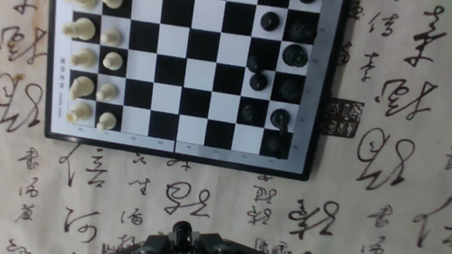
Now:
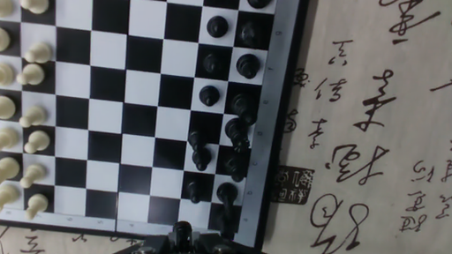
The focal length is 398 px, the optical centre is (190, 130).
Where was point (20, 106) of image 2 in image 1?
[100, 28]
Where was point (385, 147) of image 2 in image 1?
[433, 83]
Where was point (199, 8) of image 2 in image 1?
out of view
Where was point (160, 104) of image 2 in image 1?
[223, 30]
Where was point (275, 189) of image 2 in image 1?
[325, 121]
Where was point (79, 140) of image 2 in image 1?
[147, 63]
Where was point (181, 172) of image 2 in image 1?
[238, 97]
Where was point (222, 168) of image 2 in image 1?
[276, 94]
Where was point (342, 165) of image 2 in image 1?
[392, 99]
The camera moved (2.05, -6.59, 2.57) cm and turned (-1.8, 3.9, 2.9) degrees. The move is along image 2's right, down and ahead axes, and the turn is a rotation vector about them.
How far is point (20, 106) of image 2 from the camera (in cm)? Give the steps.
In image 1: (100, 28)
Lens distortion: small
Corrected for the turn = (100, 28) rotated by (1.8, -3.9, -2.9) degrees = (65, 18)
Parallax in y = 18 - 106 = -88 px
Pixels from centre = 18 - 130 = -112 px
Depth = (focal length * move down - pixels from centre * move ahead) / parallax = (398 * (-6.59) - (-112) * 2.57) / (-88) = (-2622.82 - (-287.84)) / (-88) = -2334.98 / (-88) = 26.5 cm
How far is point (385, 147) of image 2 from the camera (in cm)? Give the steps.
In image 1: (433, 83)
Lens distortion: small
Corrected for the turn = (433, 83) rotated by (1.8, -3.9, -2.9) degrees = (395, 61)
Parallax in y = 61 - 147 = -86 px
Pixels from centre = 61 - 130 = -69 px
Depth = (focal length * move down - pixels from centre * move ahead) / parallax = (398 * (-6.59) - (-69) * 2.57) / (-86) = (-2622.82 - (-177.33)) / (-86) = -2445.49 / (-86) = 28.4 cm
